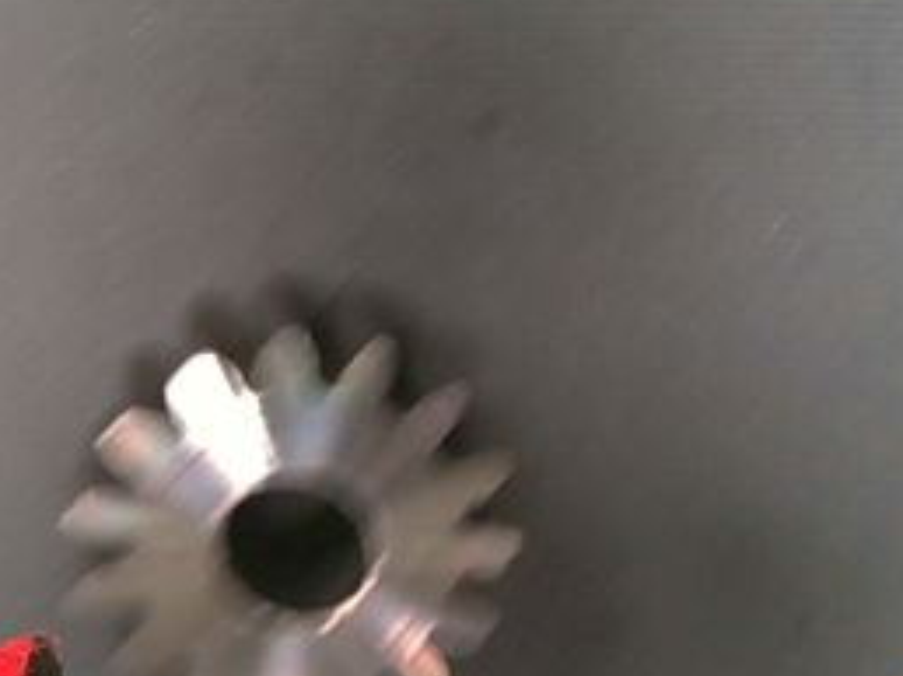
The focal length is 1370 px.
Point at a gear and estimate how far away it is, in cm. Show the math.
Position in the image: (299, 551)
Endpoints: (141, 671), (468, 396)
Span in pixels = √((468 - 141)² + (671 - 396)²) = 427 px
Actual span ≈ 4.0 cm
Depth = focal length × actual span / span in pixels = 1370 × 4.0 / 427 = 12.8 cm
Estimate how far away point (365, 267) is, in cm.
14.3
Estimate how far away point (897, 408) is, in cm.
15.4
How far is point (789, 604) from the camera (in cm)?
16.0
